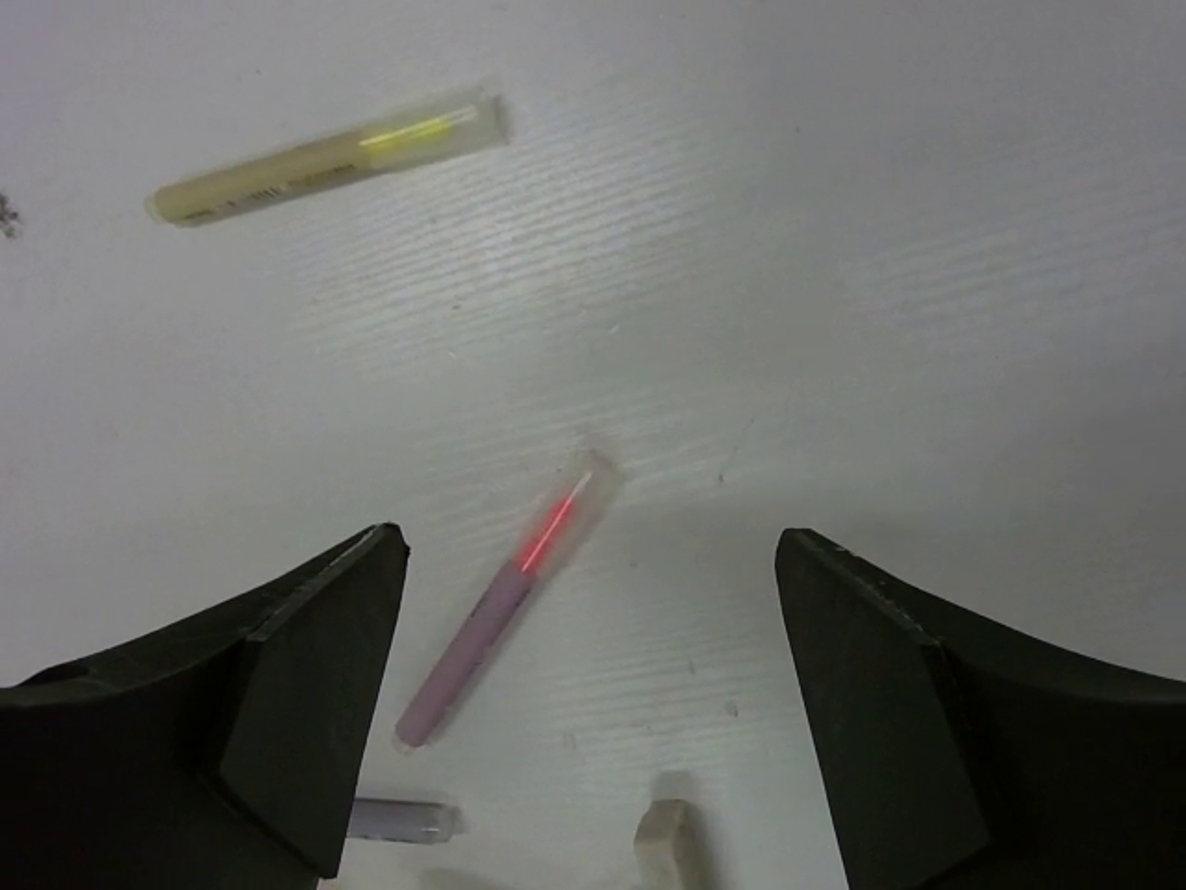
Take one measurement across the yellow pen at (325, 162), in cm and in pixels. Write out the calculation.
Actual size ≈ 1.3 cm
Endpoints: (319, 139), (331, 185)
Size in pixels = √((331 - 319)² + (185 - 139)²) = 48 px
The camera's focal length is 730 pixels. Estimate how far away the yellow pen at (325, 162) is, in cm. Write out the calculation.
Distance from the camera = focal length · actual size / size in pixels = 730 · 1.3 / 48 = 19.8 cm
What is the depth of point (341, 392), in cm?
22.7
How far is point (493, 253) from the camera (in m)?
0.205
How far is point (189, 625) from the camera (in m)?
0.093
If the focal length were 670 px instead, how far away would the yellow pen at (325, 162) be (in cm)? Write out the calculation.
Distance from the camera = focal length · actual size / size in pixels = 670 · 1.3 / 48 = 18.1 cm
